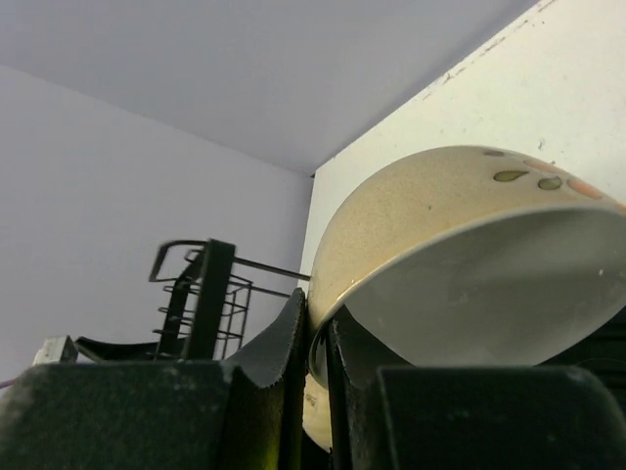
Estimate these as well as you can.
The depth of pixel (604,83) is 33.1 cm.
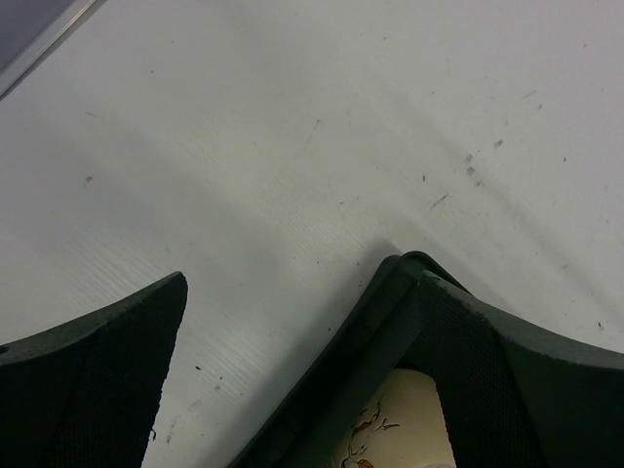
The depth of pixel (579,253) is 36.1 cm.
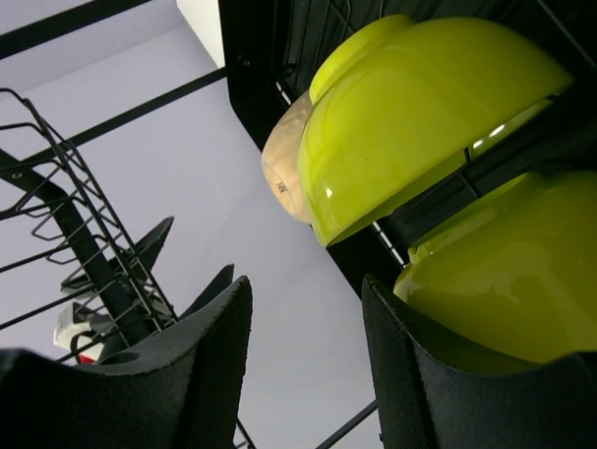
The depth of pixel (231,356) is 12.6 cm.
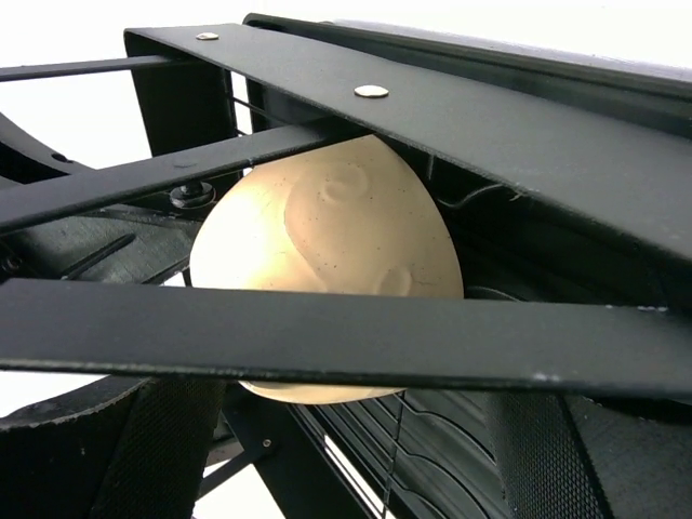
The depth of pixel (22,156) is 18.5 cm.
